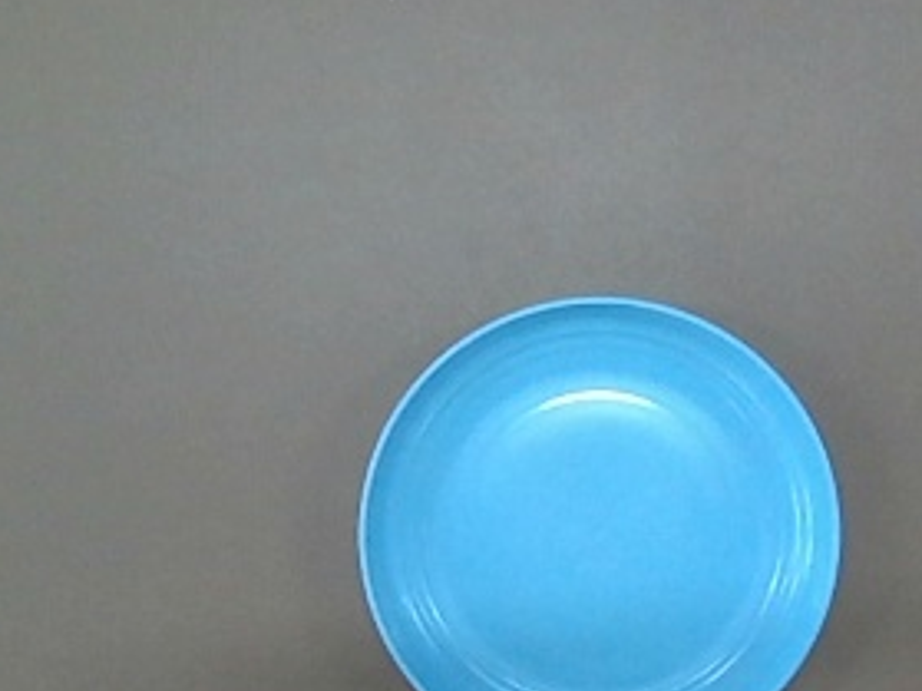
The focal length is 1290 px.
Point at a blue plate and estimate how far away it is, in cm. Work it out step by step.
Location: (603, 533)
Edge pixels: (358, 535), (841, 535)
Size in pixels = 841 - 358 = 483 px
Actual size ~ 20.0 cm
Depth = focal length * actual size / size in pixels = 1290 * 20.0 / 483 = 53.4 cm
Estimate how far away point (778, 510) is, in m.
0.544
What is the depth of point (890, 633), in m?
0.561
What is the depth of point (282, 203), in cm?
54.2
